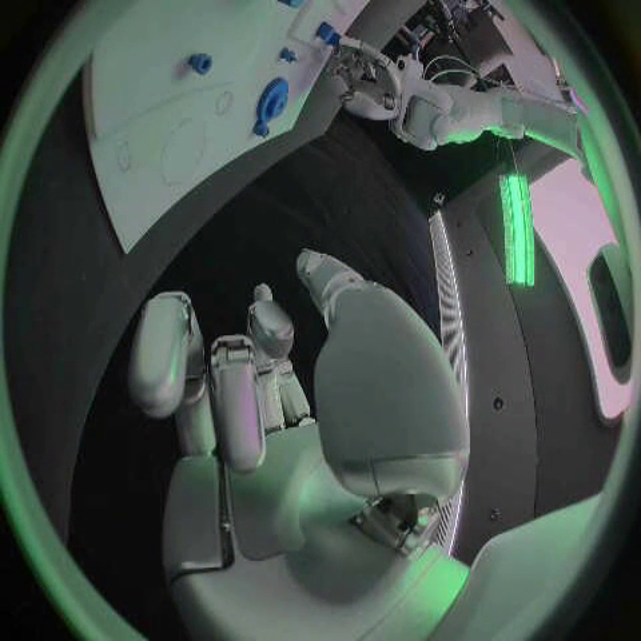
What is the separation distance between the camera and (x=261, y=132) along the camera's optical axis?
0.691ft

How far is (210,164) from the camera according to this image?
0.181 metres

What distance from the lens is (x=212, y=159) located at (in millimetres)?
180

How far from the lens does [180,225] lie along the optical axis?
21.1 cm

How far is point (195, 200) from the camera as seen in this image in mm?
214

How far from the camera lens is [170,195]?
0.486 feet

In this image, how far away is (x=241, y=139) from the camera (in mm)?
201

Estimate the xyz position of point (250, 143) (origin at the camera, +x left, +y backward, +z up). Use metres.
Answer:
(0.105, -0.230, 0.233)

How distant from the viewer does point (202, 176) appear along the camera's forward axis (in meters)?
0.183

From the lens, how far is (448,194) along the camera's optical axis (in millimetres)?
1925

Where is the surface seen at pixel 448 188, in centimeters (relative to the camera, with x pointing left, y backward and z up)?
(-187.5, -187.3, 150.0)

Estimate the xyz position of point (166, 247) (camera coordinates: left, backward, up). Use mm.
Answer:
(216, -203, 87)
